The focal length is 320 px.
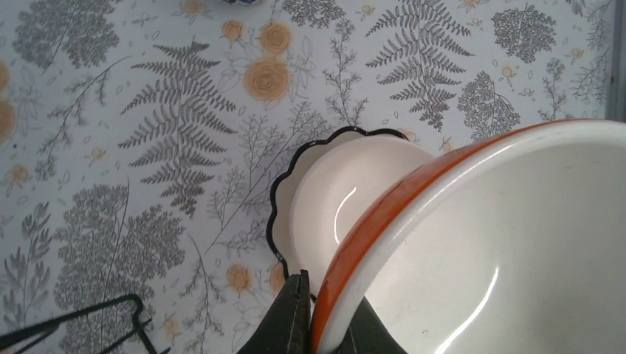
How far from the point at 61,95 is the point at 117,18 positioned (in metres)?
0.085

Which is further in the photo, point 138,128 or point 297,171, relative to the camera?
point 138,128

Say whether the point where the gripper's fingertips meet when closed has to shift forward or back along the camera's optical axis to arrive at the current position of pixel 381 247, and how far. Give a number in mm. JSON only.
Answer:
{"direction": "back", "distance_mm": 32}

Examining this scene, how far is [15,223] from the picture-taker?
0.264m

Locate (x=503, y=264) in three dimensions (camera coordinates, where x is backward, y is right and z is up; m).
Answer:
(-0.119, 0.071, -0.033)

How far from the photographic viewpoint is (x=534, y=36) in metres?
0.304

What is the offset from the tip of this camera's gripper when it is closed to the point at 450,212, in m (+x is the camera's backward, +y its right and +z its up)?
(-0.015, 0.045, 0.022)

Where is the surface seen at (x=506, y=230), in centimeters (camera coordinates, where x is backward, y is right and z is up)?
(-11.4, 6.9, -2.0)

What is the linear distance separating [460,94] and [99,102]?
325 millimetres

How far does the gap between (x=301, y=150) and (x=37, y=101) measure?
24.1 cm

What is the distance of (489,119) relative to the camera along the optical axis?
29.3 cm

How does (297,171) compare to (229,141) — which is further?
(229,141)

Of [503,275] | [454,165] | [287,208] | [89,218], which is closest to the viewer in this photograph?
[454,165]

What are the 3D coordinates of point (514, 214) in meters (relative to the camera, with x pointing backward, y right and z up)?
(-0.110, 0.070, -0.014)

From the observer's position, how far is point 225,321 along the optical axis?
26.2 centimetres

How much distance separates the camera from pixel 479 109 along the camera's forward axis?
29.3 centimetres

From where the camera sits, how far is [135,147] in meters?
0.275

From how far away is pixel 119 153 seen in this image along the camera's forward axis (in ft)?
0.899

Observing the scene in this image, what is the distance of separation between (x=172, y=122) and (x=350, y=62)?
0.168 metres

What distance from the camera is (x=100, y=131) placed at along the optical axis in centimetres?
27.6

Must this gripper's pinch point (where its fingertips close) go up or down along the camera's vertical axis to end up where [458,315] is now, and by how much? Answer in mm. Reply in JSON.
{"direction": "down", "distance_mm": 19}

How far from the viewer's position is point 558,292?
0.115m

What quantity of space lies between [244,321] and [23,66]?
0.295 m

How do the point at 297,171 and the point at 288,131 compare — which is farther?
the point at 288,131

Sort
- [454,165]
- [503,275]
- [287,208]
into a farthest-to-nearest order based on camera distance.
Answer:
[287,208], [503,275], [454,165]

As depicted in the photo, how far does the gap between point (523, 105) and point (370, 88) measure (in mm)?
145

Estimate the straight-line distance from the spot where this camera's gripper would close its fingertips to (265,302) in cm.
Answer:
18.9
